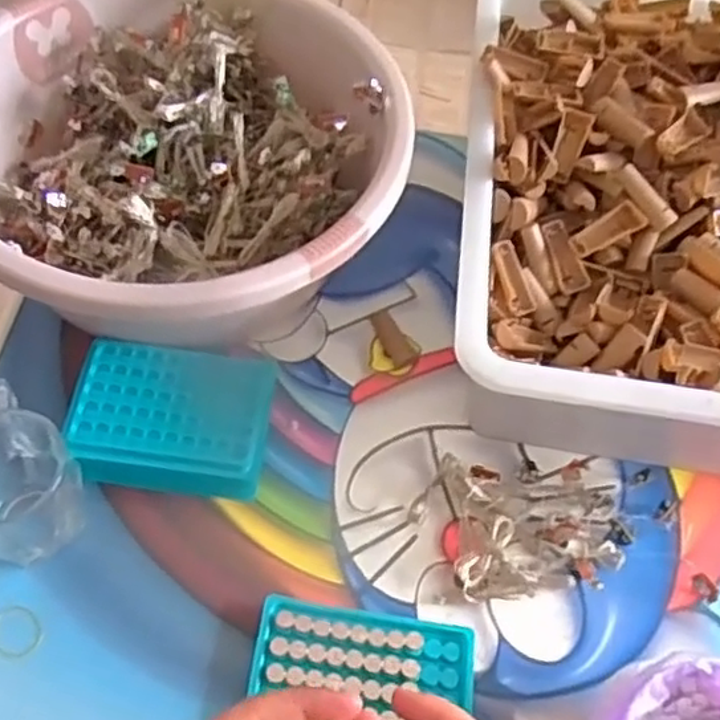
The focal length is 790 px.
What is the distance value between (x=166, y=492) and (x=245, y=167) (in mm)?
247

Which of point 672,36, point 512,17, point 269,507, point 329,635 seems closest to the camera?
point 329,635

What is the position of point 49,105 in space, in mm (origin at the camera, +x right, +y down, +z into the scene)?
(-254, -208, 640)

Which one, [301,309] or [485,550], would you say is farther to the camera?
[301,309]

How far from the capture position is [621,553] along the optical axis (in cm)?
53.5

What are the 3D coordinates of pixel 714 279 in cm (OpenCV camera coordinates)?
(22.8, -5.2, 52.9)

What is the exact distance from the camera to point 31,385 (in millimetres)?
569

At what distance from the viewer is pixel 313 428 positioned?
568 millimetres

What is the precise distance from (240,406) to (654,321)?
27.2 cm

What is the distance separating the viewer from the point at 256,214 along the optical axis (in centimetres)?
57.9

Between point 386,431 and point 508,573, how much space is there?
0.13m

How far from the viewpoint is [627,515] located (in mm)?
552

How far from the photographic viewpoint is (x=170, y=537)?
504mm

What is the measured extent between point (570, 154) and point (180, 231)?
27.9cm

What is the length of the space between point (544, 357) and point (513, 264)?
0.07 meters

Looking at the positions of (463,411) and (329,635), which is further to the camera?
(463,411)

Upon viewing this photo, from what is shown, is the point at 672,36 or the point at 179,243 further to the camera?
the point at 672,36

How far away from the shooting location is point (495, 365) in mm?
470

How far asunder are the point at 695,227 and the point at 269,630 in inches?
15.34

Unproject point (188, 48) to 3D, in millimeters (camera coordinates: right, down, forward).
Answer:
(-127, -230, 588)

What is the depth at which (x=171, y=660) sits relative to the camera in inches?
19.20

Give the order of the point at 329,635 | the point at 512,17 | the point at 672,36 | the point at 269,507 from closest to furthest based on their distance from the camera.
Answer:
the point at 329,635 → the point at 269,507 → the point at 672,36 → the point at 512,17

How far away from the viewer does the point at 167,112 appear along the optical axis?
0.59m
